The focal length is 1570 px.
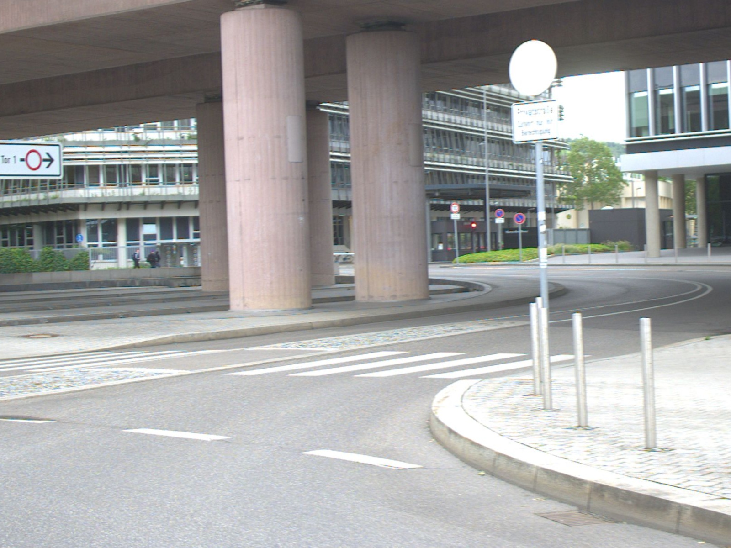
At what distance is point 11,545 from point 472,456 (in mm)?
4172

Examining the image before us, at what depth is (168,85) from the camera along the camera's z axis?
203ft

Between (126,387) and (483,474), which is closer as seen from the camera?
(483,474)

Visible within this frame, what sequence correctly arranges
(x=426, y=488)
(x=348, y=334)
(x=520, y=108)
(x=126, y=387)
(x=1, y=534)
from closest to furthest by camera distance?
(x=1, y=534)
(x=426, y=488)
(x=520, y=108)
(x=126, y=387)
(x=348, y=334)

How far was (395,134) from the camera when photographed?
41436 mm

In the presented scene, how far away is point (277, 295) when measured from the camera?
37.8m

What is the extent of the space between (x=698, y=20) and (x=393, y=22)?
10517 mm

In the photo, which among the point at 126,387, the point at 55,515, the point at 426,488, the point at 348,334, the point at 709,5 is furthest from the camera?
the point at 709,5

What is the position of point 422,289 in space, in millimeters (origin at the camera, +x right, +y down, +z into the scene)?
(1528, 402, 41590)

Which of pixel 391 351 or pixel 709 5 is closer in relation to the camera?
pixel 391 351

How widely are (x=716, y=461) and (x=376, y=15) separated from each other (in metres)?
31.7

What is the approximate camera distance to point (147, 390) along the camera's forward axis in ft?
66.5

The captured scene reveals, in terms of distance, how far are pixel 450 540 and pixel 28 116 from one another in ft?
204

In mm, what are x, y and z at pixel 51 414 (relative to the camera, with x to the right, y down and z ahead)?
(-3539, 1573, 17704)

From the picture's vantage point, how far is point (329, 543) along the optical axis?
28.9 ft

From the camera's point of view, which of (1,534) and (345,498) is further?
(345,498)

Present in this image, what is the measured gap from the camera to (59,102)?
2608 inches

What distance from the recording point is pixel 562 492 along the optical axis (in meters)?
9.96

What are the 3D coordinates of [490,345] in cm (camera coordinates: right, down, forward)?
(208, 117, 2595)

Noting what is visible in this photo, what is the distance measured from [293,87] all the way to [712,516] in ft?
99.2

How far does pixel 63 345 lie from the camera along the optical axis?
1193 inches

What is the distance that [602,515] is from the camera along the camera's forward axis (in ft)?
30.8

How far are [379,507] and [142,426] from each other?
658cm
